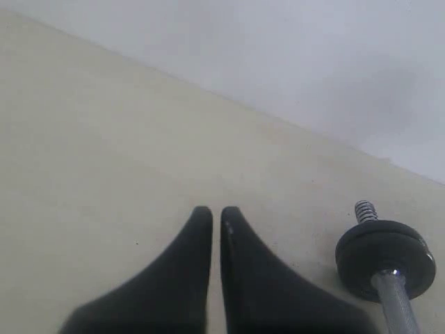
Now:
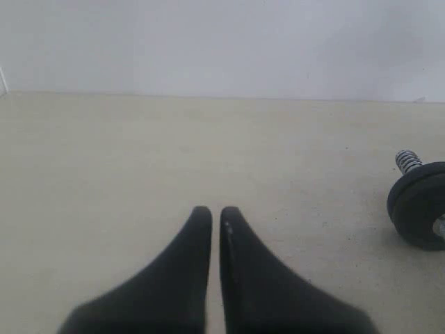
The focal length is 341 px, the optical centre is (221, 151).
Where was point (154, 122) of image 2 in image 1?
[140, 94]
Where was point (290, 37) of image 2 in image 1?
[295, 60]
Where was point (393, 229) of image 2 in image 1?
[334, 268]
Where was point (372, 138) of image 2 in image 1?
[337, 179]
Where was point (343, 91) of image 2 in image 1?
[324, 128]
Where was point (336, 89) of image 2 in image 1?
[319, 123]
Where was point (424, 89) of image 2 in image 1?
[393, 151]
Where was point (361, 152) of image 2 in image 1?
[324, 189]
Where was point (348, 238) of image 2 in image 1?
[292, 265]
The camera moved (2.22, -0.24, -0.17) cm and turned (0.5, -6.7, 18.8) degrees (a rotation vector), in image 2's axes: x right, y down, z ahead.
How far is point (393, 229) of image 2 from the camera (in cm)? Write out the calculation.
Same point in image 1: (334, 268)
Lens distortion: small
Without the rotation = (334, 268) rotated by (-0.5, 6.7, -18.8) degrees = (415, 226)
Shift in x = 415 - 393 = 22 px
Pixels from centre = 415 - 221 = 194 px
Depth = (focal length · move right - pixels from centre · move ahead) / shift = (341 · 2.22 - 194 · (-0.17)) / 22 = (757.02 - (-32.98)) / 22 = 790 / 22 = 35.9 cm
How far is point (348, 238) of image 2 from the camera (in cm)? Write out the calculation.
Same point in image 1: (292, 265)
Lens distortion: small
Without the rotation = (292, 265) rotated by (-0.5, 6.7, -18.8) degrees = (370, 236)
Shift in x = 370 - 348 = 22 px
Pixels from centre = 370 - 221 = 149 px
Depth = (focal length · move right - pixels from centre · move ahead) / shift = (341 · 2.22 - 149 · (-0.17)) / 22 = (757.02 - (-25.33)) / 22 = 782.35 / 22 = 35.6 cm
